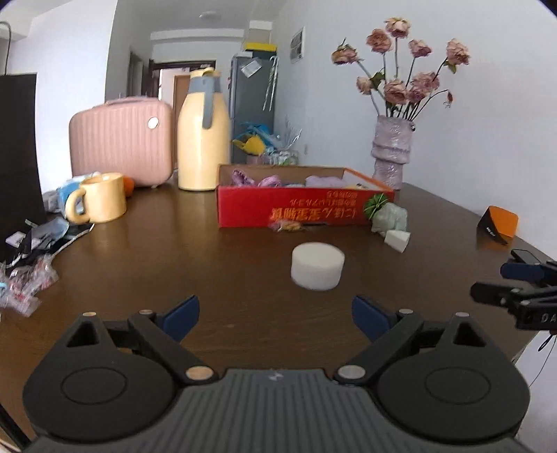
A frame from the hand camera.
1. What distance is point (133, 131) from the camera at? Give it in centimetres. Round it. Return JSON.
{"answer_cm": 54}
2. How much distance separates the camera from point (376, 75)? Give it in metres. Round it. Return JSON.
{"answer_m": 0.59}
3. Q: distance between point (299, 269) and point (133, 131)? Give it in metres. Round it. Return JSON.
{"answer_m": 0.55}
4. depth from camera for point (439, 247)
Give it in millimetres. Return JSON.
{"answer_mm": 394}
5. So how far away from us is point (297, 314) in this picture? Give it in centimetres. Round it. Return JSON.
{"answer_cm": 24}
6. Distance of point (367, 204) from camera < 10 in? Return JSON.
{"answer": false}
